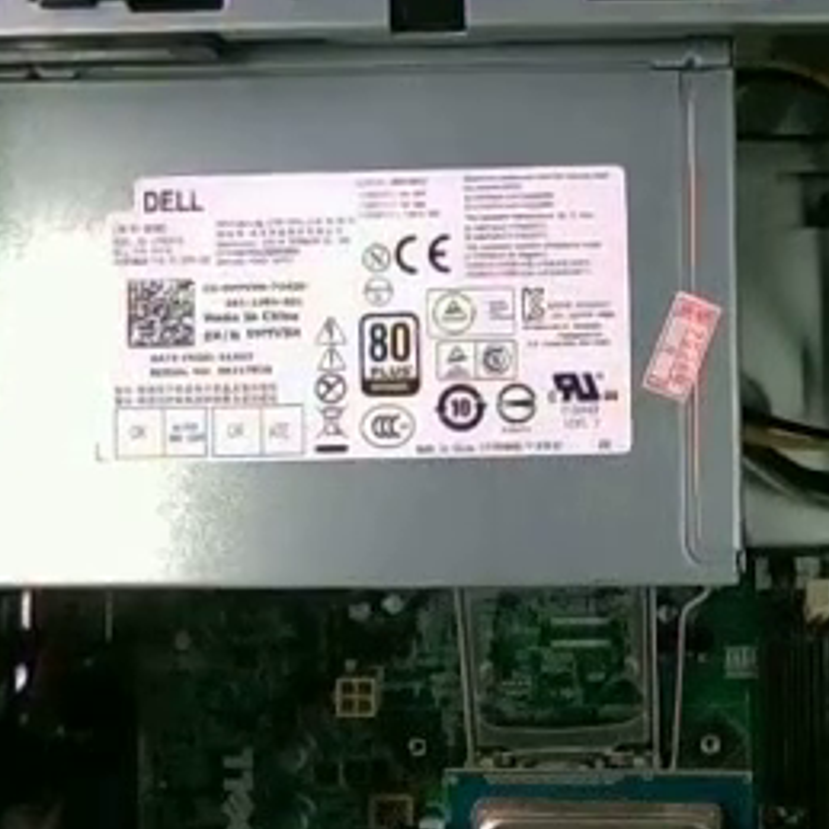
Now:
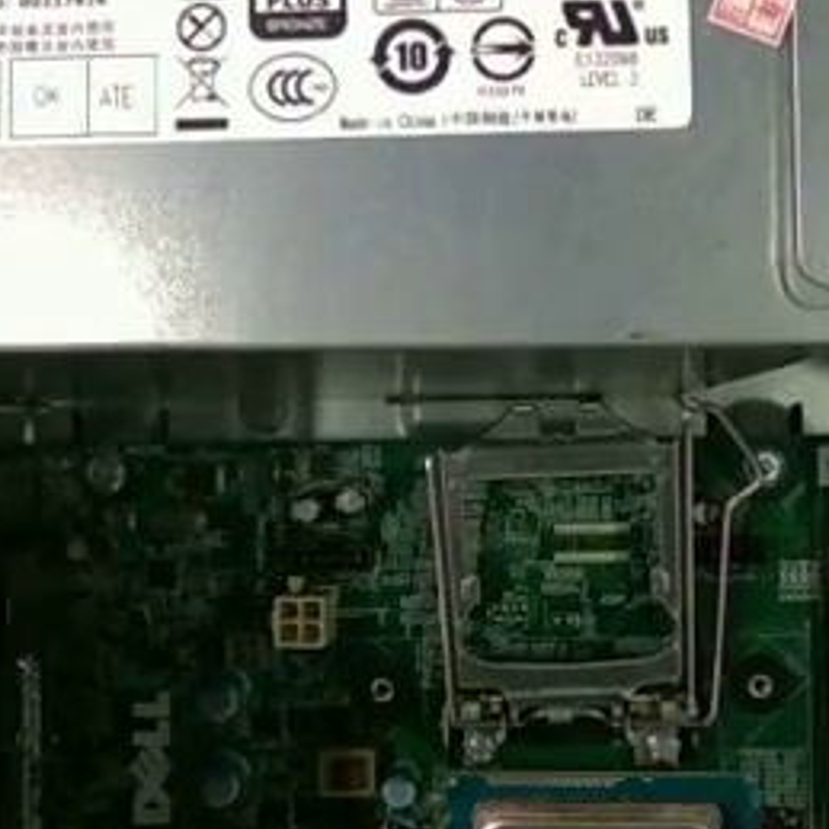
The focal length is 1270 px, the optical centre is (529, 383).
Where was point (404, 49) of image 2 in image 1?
[456, 403]
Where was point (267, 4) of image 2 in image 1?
[371, 374]
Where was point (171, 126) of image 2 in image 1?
[312, 450]
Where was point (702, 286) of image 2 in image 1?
[638, 550]
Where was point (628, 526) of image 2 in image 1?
[608, 620]
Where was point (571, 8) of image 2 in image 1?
[558, 377]
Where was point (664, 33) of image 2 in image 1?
[615, 394]
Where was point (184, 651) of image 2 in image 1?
[263, 717]
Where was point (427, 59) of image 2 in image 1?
[470, 409]
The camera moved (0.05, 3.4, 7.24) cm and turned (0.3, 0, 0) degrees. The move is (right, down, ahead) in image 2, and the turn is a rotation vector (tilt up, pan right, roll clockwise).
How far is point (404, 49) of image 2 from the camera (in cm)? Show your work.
In image 1: (456, 403)
Lens distortion: small
Corrected for the turn = (456, 403) rotated by (-0.3, 0, 0) degrees = (456, 410)
Shift in y = 410 − 49 = 361 px
Pixels from centre = 410 − 383 = 27 px
Depth = (focal length × move down − pixels from centre × move ahead) / shift = (1270 × 3.4 − 27 × 7.24) / 361 = (4318 − 195.48) / 361 = 4122.52 / 361 = 11.4 cm
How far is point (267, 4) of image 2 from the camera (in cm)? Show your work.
In image 1: (371, 374)
Lens distortion: small
Corrected for the turn = (371, 374) rotated by (-0.3, 0, 0) degrees = (371, 381)
Shift in y = 381 − 4 = 377 px
Pixels from centre = 381 − 383 = -2 px
Depth = (focal length × move down − pixels from centre × move ahead) / shift = (1270 × 3.4 − (-2) × 7.24) / 377 = (4318 − (-14.48)) / 377 = 4332.48 / 377 = 11.5 cm
